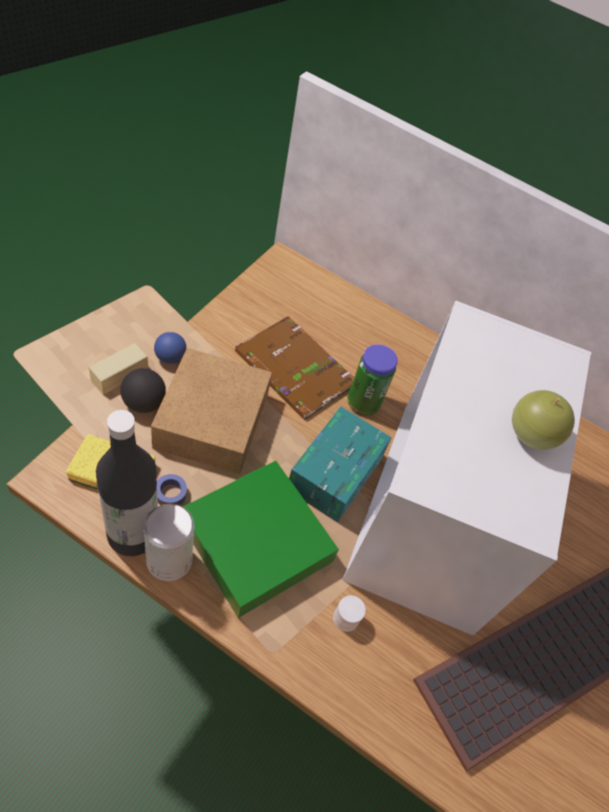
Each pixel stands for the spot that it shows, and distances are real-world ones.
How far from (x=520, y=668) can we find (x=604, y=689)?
13.4 centimetres

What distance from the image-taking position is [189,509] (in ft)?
3.401

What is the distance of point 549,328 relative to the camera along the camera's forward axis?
1235 millimetres

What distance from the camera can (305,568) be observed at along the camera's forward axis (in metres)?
1.011

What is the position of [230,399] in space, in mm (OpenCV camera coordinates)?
(-120, -11, 1137)

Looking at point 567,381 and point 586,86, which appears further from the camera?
point 586,86

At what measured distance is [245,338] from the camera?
130.3cm

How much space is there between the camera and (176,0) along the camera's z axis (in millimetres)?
3518

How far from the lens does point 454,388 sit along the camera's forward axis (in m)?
0.940

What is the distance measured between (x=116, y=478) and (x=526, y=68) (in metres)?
3.965

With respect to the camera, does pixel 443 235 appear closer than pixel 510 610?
No

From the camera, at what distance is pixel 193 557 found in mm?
1045

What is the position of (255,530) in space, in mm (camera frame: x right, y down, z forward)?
(-71, 182, 1034)

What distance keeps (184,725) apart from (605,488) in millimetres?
1183

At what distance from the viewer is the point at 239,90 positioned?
11.187 ft

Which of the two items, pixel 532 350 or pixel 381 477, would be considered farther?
pixel 381 477

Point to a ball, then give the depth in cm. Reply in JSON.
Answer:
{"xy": [170, 347], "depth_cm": 119.9}

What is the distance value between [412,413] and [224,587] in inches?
18.38
